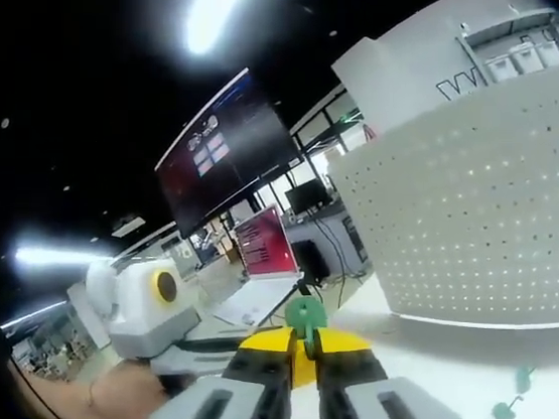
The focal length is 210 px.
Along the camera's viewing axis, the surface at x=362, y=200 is 356 millimeters out.
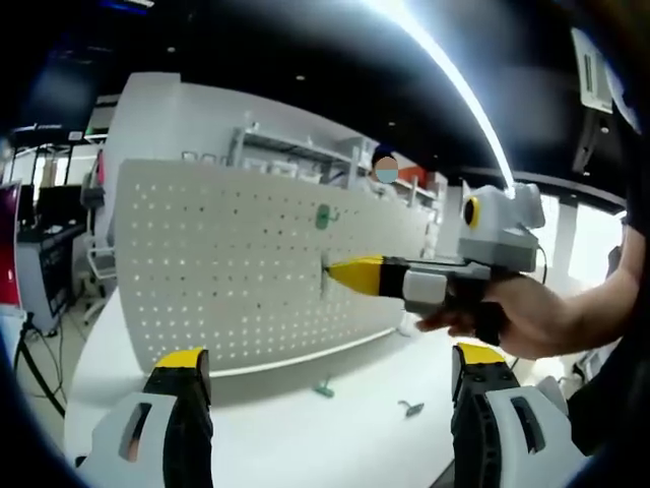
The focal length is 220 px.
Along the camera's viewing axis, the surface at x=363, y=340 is 551 millimeters out.
